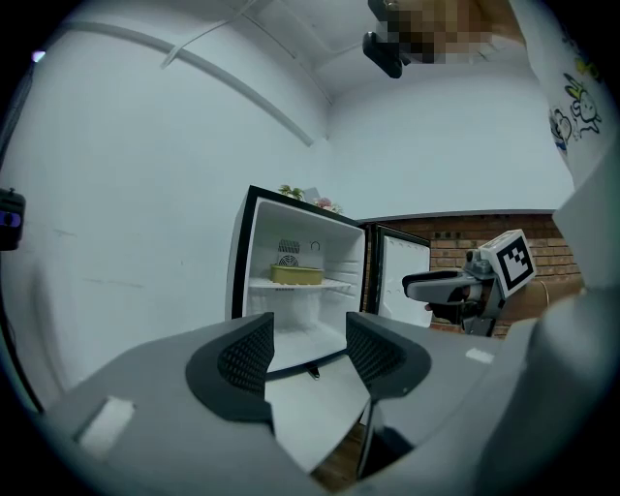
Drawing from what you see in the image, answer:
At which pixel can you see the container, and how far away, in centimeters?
(296, 276), 40.6 centimeters

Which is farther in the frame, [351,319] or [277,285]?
[277,285]

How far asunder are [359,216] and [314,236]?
0.552 m

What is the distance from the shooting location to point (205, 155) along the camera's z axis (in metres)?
0.571

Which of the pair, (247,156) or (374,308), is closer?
(374,308)

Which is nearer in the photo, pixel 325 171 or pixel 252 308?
pixel 252 308

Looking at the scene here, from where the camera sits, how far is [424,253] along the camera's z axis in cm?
58.5

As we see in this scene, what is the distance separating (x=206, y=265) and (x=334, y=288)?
0.587 m

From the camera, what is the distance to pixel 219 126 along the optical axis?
0.596 m

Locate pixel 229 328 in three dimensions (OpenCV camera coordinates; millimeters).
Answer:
(-47, 47, 70)

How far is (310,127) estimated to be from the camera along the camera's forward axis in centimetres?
110.8

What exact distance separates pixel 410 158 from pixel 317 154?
73.8 cm

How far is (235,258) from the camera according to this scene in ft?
0.913

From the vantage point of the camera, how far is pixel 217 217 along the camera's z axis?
63.9 centimetres

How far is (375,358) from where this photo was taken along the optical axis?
0.061m

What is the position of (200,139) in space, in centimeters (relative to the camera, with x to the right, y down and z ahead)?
(-56.1, -53.5, 53.3)

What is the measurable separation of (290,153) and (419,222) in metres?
1.059

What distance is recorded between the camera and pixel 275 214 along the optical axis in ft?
1.288
